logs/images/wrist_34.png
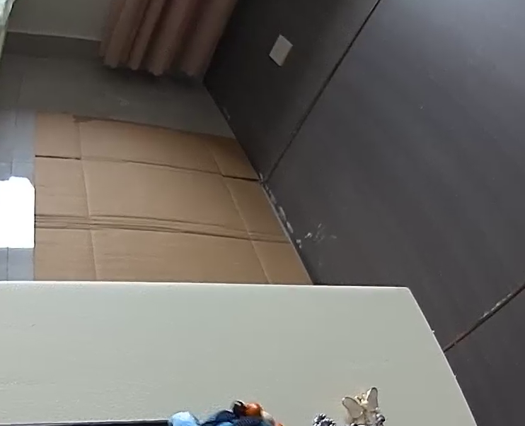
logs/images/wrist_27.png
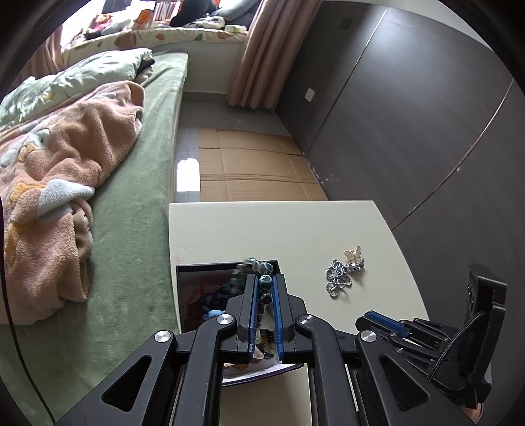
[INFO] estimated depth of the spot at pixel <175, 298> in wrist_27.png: 21.3 centimetres
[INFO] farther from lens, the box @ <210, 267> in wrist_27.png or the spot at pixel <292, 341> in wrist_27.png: the box @ <210, 267> in wrist_27.png
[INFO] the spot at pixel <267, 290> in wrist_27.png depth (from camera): 11.7 centimetres
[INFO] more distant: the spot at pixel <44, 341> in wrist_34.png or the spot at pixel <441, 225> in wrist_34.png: the spot at pixel <441, 225> in wrist_34.png
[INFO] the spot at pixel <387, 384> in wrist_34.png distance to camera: 35.6 centimetres
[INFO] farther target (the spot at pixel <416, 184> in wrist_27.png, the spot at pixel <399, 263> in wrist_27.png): the spot at pixel <416, 184> in wrist_27.png
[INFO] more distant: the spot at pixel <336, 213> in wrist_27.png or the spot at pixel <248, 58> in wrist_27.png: the spot at pixel <248, 58> in wrist_27.png
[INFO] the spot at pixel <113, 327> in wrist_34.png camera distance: 26.9 centimetres
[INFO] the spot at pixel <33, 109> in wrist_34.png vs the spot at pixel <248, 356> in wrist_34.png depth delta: 88.5 centimetres
